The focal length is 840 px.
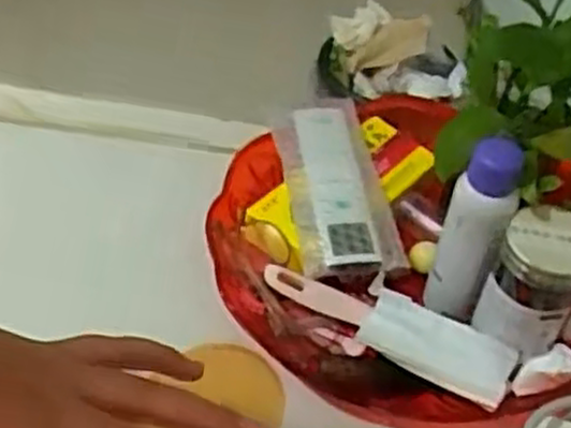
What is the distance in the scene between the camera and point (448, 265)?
0.621 m

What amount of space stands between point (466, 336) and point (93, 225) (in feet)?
1.393

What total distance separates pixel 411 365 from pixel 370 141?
0.225m

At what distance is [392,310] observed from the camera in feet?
1.991

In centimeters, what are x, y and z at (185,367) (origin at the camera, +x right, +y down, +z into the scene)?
(-4.2, 6.5, 35.2)

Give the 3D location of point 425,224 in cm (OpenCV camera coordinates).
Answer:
(12.0, 0.9, 71.8)

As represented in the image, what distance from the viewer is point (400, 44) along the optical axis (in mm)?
1141

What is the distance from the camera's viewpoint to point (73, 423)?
304mm

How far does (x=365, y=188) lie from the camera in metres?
0.687

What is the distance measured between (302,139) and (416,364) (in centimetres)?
22.7

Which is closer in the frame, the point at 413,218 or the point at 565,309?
the point at 565,309

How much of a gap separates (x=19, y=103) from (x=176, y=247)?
0.654ft

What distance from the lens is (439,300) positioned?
65.0 cm

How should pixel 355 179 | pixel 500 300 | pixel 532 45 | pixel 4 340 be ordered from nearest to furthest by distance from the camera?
1. pixel 4 340
2. pixel 532 45
3. pixel 500 300
4. pixel 355 179

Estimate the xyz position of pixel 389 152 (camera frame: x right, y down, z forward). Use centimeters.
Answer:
(8.9, -5.2, 73.1)

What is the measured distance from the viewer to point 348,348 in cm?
60.7

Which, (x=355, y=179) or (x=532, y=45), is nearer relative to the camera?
(x=532, y=45)

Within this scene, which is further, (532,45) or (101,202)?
(101,202)

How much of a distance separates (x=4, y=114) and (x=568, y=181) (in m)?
0.517

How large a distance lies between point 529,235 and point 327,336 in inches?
6.32

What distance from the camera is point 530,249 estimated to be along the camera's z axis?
559 mm

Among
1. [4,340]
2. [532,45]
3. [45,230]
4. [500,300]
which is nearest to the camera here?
[4,340]

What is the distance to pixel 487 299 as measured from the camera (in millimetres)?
600
